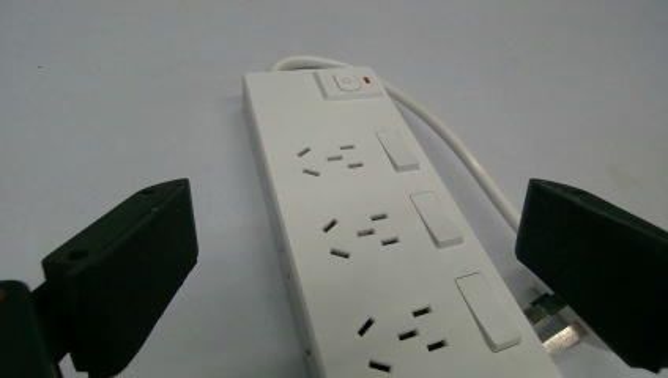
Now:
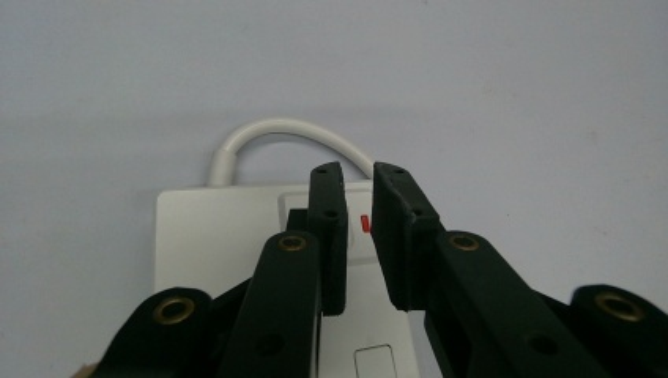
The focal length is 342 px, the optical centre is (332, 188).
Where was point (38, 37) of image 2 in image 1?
[154, 36]
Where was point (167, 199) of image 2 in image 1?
[250, 75]
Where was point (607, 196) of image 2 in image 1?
[536, 89]
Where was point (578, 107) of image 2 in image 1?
[501, 48]
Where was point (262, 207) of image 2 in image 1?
[304, 77]
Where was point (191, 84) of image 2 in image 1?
[244, 50]
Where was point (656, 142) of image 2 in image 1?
[563, 62]
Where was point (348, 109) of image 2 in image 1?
[344, 56]
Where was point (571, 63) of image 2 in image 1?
[489, 27]
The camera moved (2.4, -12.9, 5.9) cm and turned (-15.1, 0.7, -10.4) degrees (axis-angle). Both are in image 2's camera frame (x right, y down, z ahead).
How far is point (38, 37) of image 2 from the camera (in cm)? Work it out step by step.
In image 1: (154, 36)
Lens distortion: small
Without the rotation = (154, 36) rotated by (15.1, -0.7, 10.4) degrees = (159, -130)
Shift in y = -130 - 37 = -167 px
Pixels from centre = -130 - 188 = -318 px
Depth = (focal length * move down - pixels from centre * move ahead) / shift = (342 * (-12.9) - (-318) * 5.9) / (-167) = (-4411.8 - (-1876.2)) / (-167) = -2535.6 / (-167) = 15.2 cm
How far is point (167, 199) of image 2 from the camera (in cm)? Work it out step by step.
In image 1: (250, 75)
Lens distortion: small
Without the rotation = (250, 75) rotated by (15.1, -0.7, 10.4) degrees = (267, -54)
Shift in y = -54 - 199 = -253 px
Pixels from centre = -54 - 188 = -242 px
Depth = (focal length * move down - pixels from centre * move ahead) / shift = (342 * (-12.9) - (-242) * 5.9) / (-253) = (-4411.8 - (-1427.8)) / (-253) = -2984 / (-253) = 11.8 cm
